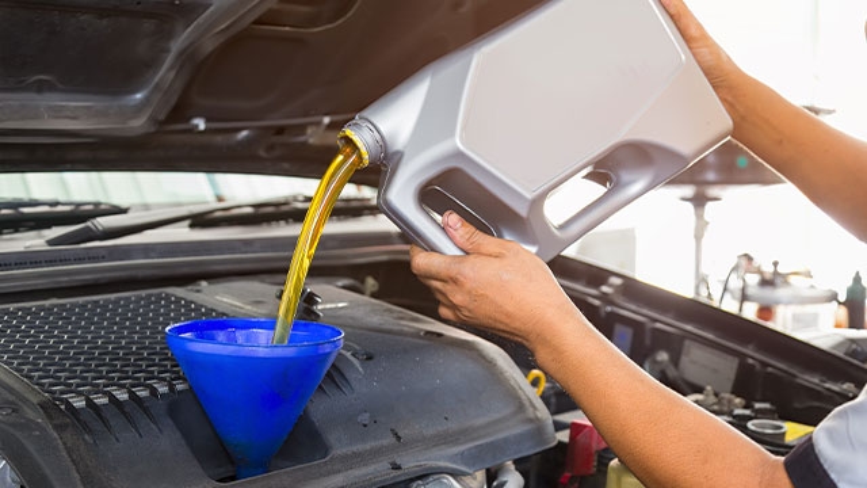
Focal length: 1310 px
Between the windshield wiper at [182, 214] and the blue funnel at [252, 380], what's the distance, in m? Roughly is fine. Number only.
0.8
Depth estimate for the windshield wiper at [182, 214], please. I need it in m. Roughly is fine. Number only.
1.9
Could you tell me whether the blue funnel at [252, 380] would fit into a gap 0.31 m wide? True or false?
True
